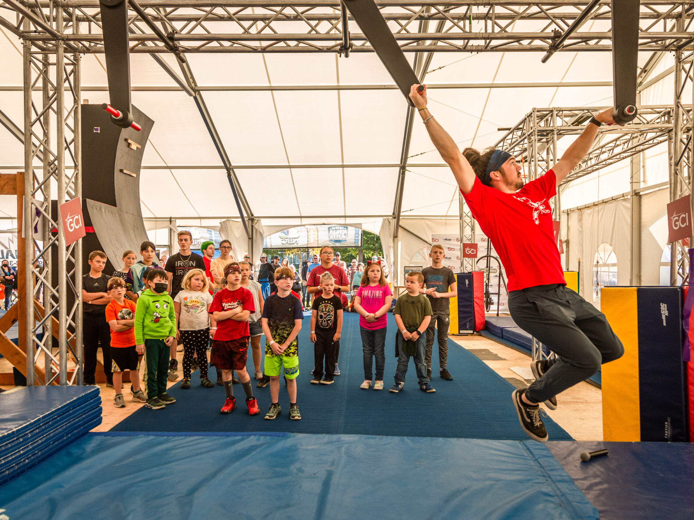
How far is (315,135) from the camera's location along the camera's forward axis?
10.9 meters

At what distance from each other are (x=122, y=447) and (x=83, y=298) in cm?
247

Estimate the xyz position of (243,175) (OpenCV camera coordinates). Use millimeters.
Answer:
(-3118, -2531, 12217)

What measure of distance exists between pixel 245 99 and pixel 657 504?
34.3 ft

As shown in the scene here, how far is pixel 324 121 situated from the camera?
10.5 m

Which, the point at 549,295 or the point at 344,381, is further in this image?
the point at 344,381

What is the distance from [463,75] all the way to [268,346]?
8178 mm

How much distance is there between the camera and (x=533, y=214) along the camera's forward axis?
2.03 meters

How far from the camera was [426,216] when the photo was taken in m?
13.6

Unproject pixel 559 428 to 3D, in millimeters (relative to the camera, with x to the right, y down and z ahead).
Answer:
(1770, 1399, 3309)

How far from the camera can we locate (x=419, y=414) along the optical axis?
11.8 feet

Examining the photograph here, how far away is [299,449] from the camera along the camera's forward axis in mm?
2313

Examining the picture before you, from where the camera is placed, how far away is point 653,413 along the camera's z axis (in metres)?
2.55

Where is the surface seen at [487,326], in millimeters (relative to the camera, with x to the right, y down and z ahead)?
(3048, 1436, 8673)

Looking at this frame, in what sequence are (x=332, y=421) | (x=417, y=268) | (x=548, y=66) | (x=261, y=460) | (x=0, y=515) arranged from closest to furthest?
1. (x=0, y=515)
2. (x=261, y=460)
3. (x=332, y=421)
4. (x=548, y=66)
5. (x=417, y=268)

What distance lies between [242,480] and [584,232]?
12275 millimetres

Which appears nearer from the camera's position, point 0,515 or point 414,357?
point 0,515

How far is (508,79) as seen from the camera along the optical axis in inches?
360

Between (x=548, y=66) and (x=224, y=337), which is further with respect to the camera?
(x=548, y=66)

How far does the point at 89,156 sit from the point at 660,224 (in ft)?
37.1

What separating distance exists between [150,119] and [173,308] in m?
4.79

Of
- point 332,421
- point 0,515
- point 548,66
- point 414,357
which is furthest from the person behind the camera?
point 548,66

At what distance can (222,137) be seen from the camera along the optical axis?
11.1m
